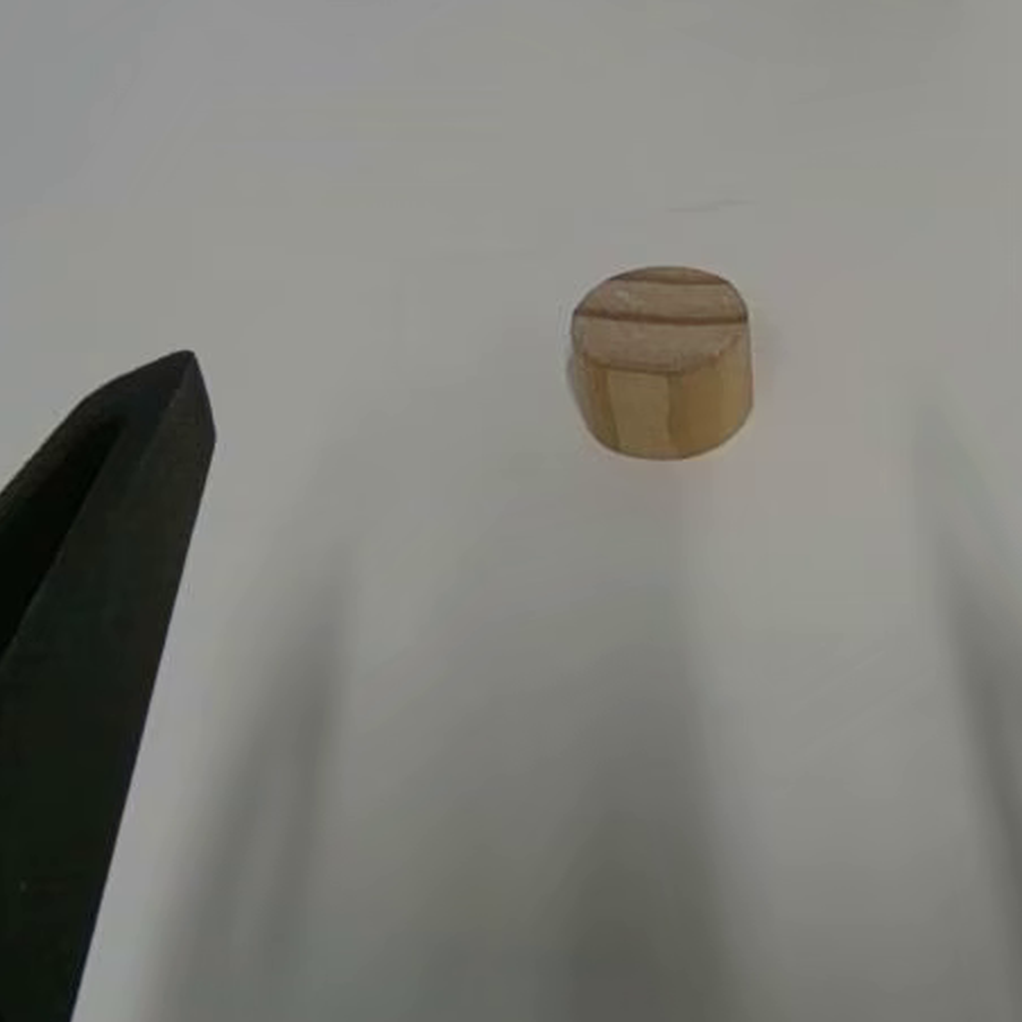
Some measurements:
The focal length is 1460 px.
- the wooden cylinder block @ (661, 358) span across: 31 millimetres
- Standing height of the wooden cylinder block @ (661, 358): 22 millimetres
